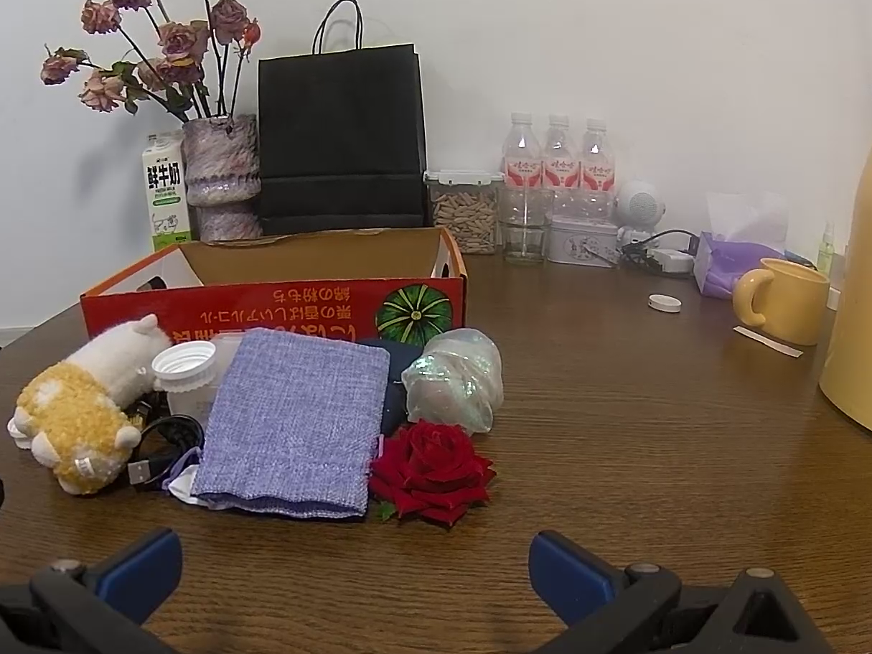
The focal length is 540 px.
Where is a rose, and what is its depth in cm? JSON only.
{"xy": [429, 470], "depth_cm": 25.0}
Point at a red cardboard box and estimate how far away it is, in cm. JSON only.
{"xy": [354, 285], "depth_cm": 39.4}
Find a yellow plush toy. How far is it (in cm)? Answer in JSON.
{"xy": [70, 418], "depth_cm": 26.9}
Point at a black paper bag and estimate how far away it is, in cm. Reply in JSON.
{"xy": [341, 120], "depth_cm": 71.7}
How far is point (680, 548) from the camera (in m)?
0.22
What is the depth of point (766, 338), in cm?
45.3
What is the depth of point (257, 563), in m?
0.24
